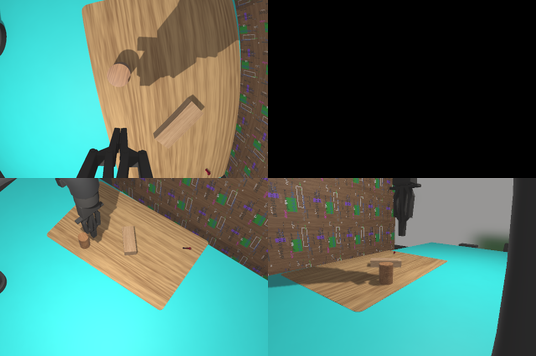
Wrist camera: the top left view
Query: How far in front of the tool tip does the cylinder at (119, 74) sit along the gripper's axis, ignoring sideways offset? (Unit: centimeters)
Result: Roughly 6 cm ahead of the tips.
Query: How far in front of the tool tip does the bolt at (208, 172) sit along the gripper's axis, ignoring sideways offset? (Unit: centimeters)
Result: Roughly 10 cm ahead of the tips.
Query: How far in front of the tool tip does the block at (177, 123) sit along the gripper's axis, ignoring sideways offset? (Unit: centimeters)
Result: Roughly 9 cm ahead of the tips.
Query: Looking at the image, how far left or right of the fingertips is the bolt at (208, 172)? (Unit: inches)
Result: Should be 9 in right.
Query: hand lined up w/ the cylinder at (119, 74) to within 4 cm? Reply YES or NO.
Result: NO
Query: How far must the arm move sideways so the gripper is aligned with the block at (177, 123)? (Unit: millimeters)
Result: Approximately 103 mm right.
